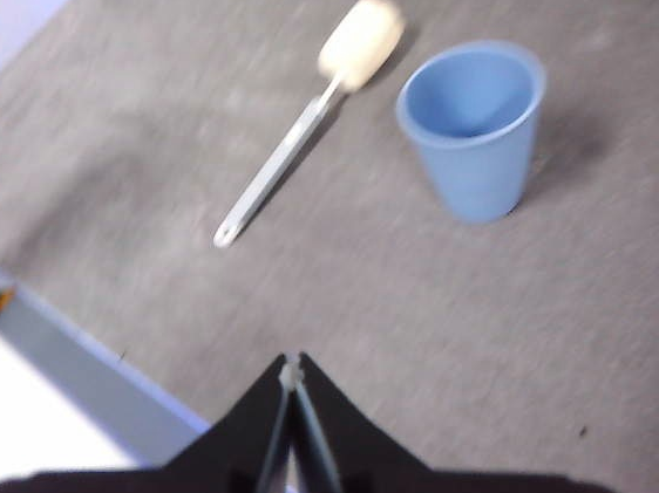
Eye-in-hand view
With depth held fixed, what translation aligns the gripper with the handle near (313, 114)?
Answer: Slide 2.0 centimeters to the right and 2.6 centimeters up.
You're trying to reach the cup. Move left or right?
Answer: I'm going with right.
For the gripper to line up with the cup, what vertical move in the tool frame is needed?
Answer: 4.1 centimeters up.
What's the approach distance from the fingertips to the handle?
Answer: 38.8 centimeters in the pointing direction.
Ignoring left-right and up-down, how far ahead of the fingers along the tool axis is the cup?
Answer: About 26.9 centimeters.
